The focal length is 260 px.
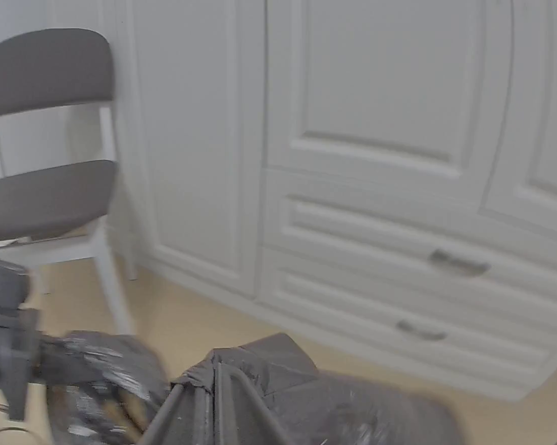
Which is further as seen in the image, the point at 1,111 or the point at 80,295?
the point at 80,295

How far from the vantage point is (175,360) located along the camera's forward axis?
56.3cm

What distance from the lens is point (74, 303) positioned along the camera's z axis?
25.29 inches

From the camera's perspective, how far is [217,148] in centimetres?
54.1

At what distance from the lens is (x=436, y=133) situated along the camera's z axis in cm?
39.5

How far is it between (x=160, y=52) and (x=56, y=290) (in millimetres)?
825

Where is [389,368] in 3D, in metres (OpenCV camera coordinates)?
(0.301, 0.362, 0.617)

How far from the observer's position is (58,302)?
628 mm

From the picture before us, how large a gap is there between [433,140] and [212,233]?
1.675 feet

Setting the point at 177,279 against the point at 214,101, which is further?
the point at 177,279

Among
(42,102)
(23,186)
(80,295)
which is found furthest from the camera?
(80,295)

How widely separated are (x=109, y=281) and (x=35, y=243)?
14.6cm

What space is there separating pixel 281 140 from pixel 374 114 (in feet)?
0.563

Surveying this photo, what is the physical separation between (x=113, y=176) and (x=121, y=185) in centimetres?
26.0

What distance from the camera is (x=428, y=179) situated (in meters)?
0.426

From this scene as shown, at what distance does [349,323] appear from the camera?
60.5 cm

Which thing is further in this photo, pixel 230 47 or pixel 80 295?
pixel 80 295

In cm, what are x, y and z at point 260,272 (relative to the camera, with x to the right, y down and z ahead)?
(-4.2, 12.2, 64.3)

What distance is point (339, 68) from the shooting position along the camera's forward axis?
40.3cm

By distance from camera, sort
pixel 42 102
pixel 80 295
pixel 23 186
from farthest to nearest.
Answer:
pixel 80 295 → pixel 42 102 → pixel 23 186

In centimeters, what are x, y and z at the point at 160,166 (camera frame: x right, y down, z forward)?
(-29.5, -14.7, 61.8)

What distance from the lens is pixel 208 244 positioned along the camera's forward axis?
0.669 metres

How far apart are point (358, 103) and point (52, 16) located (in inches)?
38.75
